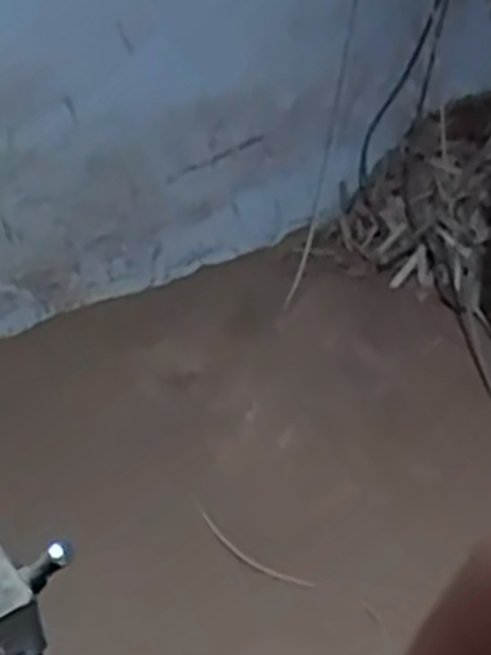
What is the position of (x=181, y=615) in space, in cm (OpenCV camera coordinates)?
(-11.9, 53.5, 186.3)

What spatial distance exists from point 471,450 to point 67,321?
1004 mm

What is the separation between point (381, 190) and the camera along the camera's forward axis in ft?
9.640

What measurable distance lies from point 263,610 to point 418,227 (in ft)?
3.905

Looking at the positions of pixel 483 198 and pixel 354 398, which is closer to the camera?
pixel 354 398

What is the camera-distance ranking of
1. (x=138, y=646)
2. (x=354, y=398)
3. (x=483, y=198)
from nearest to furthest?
(x=138, y=646)
(x=354, y=398)
(x=483, y=198)

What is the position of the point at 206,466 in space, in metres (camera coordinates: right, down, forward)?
(-0.080, 0.283, 2.073)

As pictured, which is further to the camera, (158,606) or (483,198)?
(483,198)

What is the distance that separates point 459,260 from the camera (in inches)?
103.77

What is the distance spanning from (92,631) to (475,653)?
1.480 m

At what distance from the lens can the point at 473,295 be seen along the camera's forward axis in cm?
258.8

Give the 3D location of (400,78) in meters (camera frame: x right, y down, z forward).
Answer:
(0.418, -0.675, 2.886)

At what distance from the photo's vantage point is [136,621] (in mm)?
1835

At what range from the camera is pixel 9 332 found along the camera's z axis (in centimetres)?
242.8

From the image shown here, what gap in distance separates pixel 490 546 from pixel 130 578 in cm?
151.6

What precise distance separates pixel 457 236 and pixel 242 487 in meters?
0.980

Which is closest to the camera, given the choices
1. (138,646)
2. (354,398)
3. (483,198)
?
(138,646)

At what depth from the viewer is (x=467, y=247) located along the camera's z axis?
104.13 inches

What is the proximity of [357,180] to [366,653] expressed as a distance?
4.747 feet

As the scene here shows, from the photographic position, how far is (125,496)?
6.678 feet

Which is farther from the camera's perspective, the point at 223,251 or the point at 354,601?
the point at 223,251

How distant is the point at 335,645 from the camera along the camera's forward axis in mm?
1881

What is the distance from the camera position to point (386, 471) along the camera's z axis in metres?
2.122
